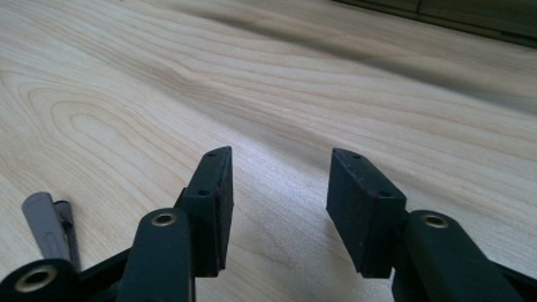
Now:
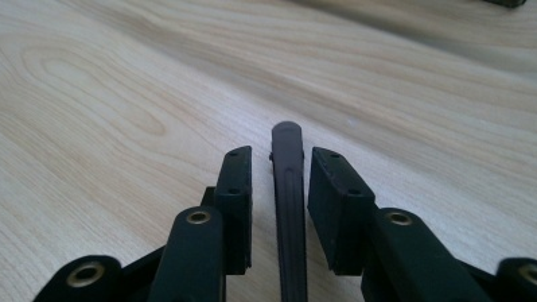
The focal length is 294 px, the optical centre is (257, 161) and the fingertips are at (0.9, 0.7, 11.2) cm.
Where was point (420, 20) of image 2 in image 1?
[473, 73]
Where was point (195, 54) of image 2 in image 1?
[228, 110]
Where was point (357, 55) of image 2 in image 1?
[406, 113]
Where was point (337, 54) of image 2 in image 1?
[383, 111]
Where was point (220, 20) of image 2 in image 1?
[252, 73]
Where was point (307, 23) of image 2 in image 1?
[347, 76]
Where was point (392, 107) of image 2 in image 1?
[454, 174]
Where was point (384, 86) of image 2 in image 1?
[441, 150]
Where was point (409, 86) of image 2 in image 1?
[471, 150]
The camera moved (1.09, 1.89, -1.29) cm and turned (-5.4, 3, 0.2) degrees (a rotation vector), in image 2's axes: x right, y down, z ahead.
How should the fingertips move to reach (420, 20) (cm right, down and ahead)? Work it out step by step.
In image 1: (473, 73)
Lens distortion: small
Corrected for the turn = (473, 73) rotated by (5.4, -3, -0.2) degrees = (456, 45)
Disparity in x = 456 - 420 = 36 px
Pixels from centre = 456 - 257 = 199 px
Depth = (focal length · move right - pixels from centre · move ahead) / disparity = (294 · 1.09 - 199 · (-1.29)) / 36 = (320.46 - (-256.71)) / 36 = 577.17 / 36 = 16.0 cm
Right of the camera = (x - centre x) · depth / focal length = (420 - 257) · 16.0 / 294 = 8.9 cm
Down from the camera = (y - centre y) · depth / focal length = (20 - 161) · 16.0 / 294 = -7.7 cm
From the fingertips = (right, down, depth) - fingertips = (8.9, -7.7, 16.0) - (0.9, 0.7, 11.2) = (8.0, -8.4, 4.8) cm
Between the fingers? no
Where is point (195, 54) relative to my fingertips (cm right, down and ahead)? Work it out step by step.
In image 1: (228, 110)
Lens distortion: small
Corrected for the turn = (228, 110) rotated by (5.4, -3, -0.2) degrees = (211, 81)
Disparity in y = 81 - 54 = 27 px
Pixels from centre = 81 - 161 = -80 px
Depth = (focal length · move down - pixels from centre · move ahead) / disparity = (294 · 1.89 - (-80) · (-1.29)) / 27 = (555.66 - 103.2) / 27 = 452.46 / 27 = 16.8 cm
Right of the camera = (x - centre x) · depth / focal length = (195 - 257) · 16.8 / 294 = -3.5 cm
Down from the camera = (y - centre y) · depth / focal length = (54 - 161) · 16.8 / 294 = -6.1 cm
From the fingertips = (right, down, depth) - fingertips = (-3.5, -6.1, 16.8) - (0.9, 0.7, 11.2) = (-4.4, -6.8, 5.6) cm
Between the fingers? no
